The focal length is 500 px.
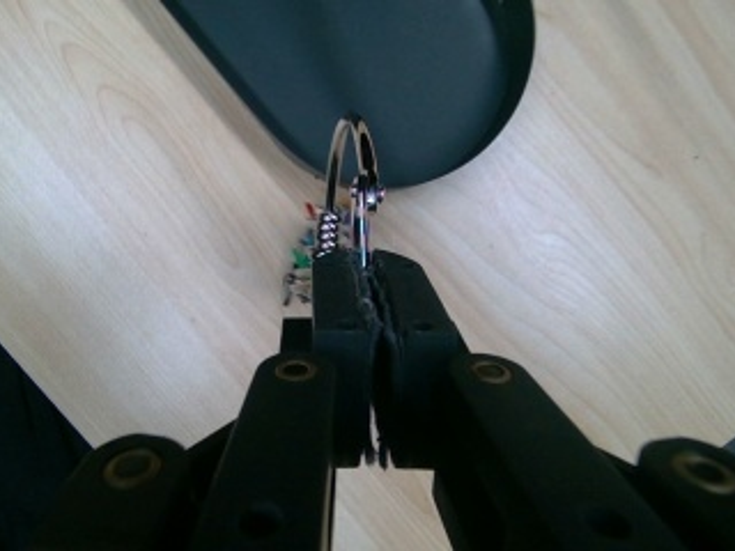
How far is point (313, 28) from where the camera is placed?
276 mm

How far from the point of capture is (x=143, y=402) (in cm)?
28.2

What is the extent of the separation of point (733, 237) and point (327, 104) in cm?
25.7

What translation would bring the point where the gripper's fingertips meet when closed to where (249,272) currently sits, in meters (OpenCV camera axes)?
(-0.067, -0.008, 0.171)

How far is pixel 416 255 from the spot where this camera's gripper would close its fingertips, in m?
0.19

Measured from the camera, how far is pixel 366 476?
0.30 m

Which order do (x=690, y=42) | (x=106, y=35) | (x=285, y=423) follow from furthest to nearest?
(x=690, y=42) > (x=106, y=35) > (x=285, y=423)

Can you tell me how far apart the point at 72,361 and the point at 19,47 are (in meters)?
0.18

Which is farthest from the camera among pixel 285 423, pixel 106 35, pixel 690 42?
pixel 690 42

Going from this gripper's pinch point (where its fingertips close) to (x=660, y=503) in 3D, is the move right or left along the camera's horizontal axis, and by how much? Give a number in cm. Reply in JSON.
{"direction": "right", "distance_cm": 3.4}

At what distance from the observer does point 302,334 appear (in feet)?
0.33

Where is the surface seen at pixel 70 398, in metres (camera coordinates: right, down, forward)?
(-0.174, 0.072, 0.276)

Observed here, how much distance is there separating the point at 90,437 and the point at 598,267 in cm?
31.8

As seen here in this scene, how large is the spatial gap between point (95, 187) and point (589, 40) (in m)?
0.29

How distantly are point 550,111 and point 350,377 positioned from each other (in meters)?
0.27

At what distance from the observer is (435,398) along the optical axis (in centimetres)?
8.2

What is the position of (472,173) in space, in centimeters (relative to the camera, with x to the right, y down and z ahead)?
(6.0, -5.9, 29.6)

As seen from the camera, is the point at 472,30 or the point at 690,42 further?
the point at 690,42

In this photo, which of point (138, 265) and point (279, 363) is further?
point (138, 265)

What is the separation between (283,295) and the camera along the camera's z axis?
287 mm

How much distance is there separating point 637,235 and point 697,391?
10.6 centimetres

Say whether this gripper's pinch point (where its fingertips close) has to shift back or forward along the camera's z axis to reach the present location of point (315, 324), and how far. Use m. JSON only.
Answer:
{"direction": "back", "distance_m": 0.029}

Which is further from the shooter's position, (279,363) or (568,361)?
(568,361)

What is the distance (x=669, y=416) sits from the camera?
0.33 meters

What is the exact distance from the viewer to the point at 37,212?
10.42 inches

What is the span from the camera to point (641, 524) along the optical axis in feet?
0.16

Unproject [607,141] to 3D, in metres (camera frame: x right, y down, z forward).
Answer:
(0.140, -0.079, 0.306)
